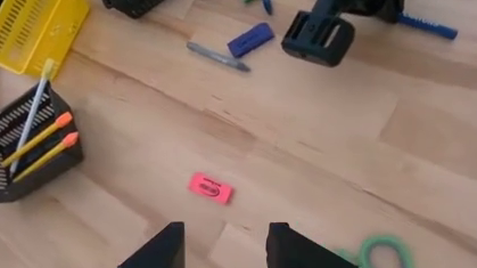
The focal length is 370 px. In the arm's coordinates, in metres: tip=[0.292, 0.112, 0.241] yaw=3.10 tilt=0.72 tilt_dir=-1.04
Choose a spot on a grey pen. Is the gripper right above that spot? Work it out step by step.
Grey pen: pixel (219, 58)
Spot straight below the gripper: (329, 252)
Gap right in the image ≈ -0.103 m
Gap up in the image ≈ 0.218 m
Image right, in the arm's axes = (cos(yaw), sin(yaw)) = (cos(3.10), sin(3.10)) = (-0.999, 0.042)
Image up, in the arm's axes = (-sin(yaw), cos(yaw)) = (-0.042, -0.999)
Move = gap right · image right + gap up · image up = -0.103 · (-0.999, 0.042) + 0.218 · (-0.042, -0.999) = (0.094, -0.222) m
New position = tip + move = (0.292, 0.112) + (0.094, -0.222) = (0.386, -0.110) m
Distance to move = √(0.094² + (-0.222)²) = 0.241 m
Lined up (within 0.02 m)? 0.241 ≥ 0.02, so no
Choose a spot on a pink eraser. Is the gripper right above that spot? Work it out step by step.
Pink eraser: pixel (212, 188)
Spot straight below the gripper: (329, 252)
Gap right in the image ≈ -0.112 m
Gap up in the image ≈ 0.066 m
Image right, in the arm's axes = (cos(yaw), sin(yaw)) = (cos(3.10), sin(3.10)) = (-0.999, 0.042)
Image up, in the arm's axes = (-sin(yaw), cos(yaw)) = (-0.042, -0.999)
Move = gap right · image right + gap up · image up = -0.112 · (-0.999, 0.042) + 0.066 · (-0.042, -0.999) = (0.109, -0.071) m
New position = tip + move = (0.292, 0.112) + (0.109, -0.071) = (0.401, 0.041) m
Distance to move = √(0.109² + (-0.071)²) = 0.130 m
Lined up (within 0.02 m)? 0.130 ≥ 0.02, so no
